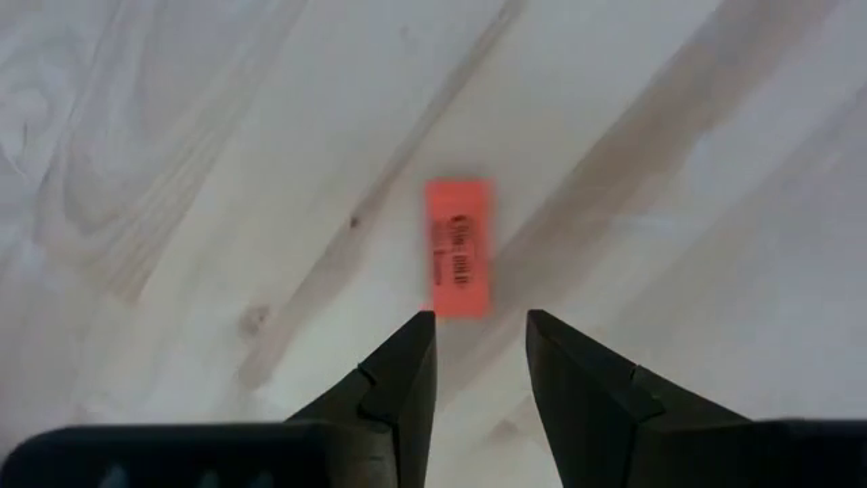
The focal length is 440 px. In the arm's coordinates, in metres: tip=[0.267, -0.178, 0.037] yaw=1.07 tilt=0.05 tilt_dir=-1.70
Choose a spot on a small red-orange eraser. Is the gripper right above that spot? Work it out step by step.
Small red-orange eraser: pixel (458, 267)
Going straight down, the gripper lands at: (473, 265)
Gap right in the image ~ -0.005 m
Gap up in the image ~ -0.002 m
Image right, in the arm's axes = (cos(yaw), sin(yaw)) = (cos(1.07), sin(1.07)) = (0.480, 0.877)
Image up, in the arm's axes = (-sin(yaw), cos(yaw)) = (-0.877, 0.480)
Move = gap right * image right + gap up * image up = -0.005 * (0.480, 0.877) + (-0.002) * (-0.877, 0.480) = (-0.001, -0.005) m
Goal = tip + move = (0.267, -0.178) + (-0.001, -0.005) = (0.266, -0.183) m
Length of the move = sqrt((-0.001)**2 + (-0.005)**2) = 0.005 m
Lined up (within 0.02 m)? 0.005 < 0.02, so yes
